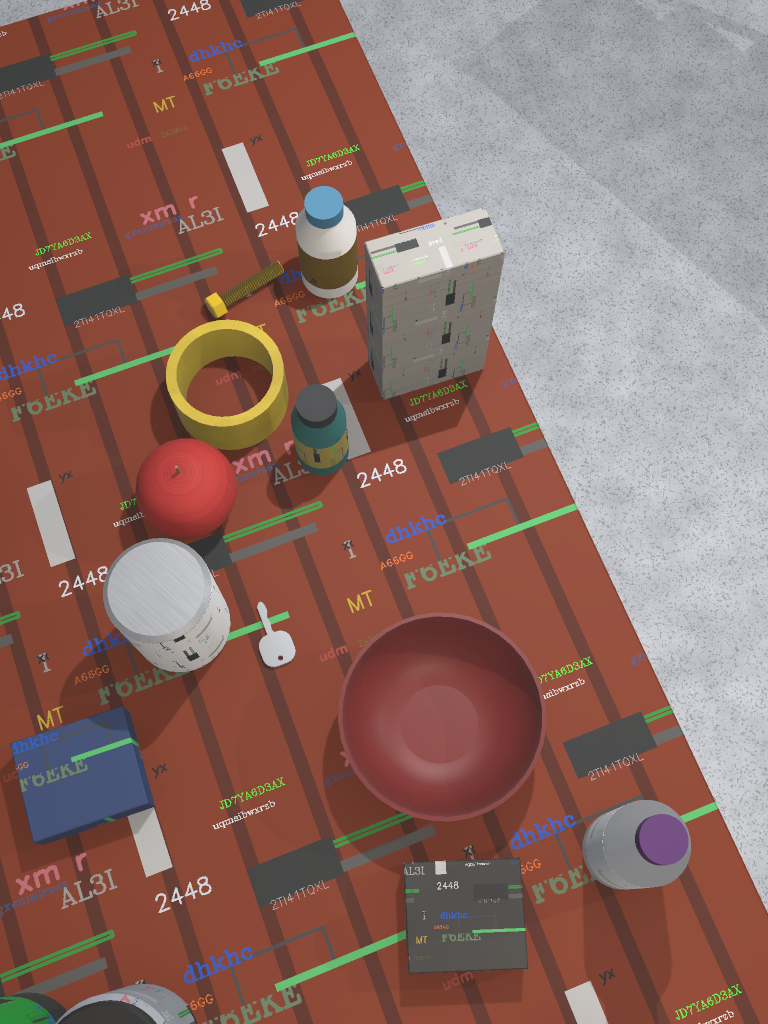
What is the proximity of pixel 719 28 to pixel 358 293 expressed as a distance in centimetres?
120.1

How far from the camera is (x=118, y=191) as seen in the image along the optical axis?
101.5 centimetres

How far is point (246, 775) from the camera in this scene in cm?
85.2

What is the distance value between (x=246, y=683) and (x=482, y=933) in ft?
0.814

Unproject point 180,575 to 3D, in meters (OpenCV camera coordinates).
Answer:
(-0.139, 0.043, 0.788)

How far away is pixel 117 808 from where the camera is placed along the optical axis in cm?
81.7

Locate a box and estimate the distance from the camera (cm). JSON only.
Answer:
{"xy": [81, 775], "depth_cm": 82.4}

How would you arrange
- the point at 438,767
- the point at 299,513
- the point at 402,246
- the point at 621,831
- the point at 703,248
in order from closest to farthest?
the point at 621,831 < the point at 402,246 < the point at 438,767 < the point at 299,513 < the point at 703,248

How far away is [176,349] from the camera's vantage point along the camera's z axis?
2.992ft

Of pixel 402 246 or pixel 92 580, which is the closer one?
pixel 402 246

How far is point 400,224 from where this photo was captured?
1004 millimetres

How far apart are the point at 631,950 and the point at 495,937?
103mm

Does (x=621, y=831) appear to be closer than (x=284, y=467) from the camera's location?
Yes

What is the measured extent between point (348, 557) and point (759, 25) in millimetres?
1411

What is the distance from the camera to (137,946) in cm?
81.4

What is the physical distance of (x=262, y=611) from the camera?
889 mm

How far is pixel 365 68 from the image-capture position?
105.8 cm

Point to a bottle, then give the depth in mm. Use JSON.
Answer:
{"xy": [327, 244], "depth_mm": 907}

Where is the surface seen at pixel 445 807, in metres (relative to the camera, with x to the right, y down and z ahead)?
(0.044, 0.209, 0.819)
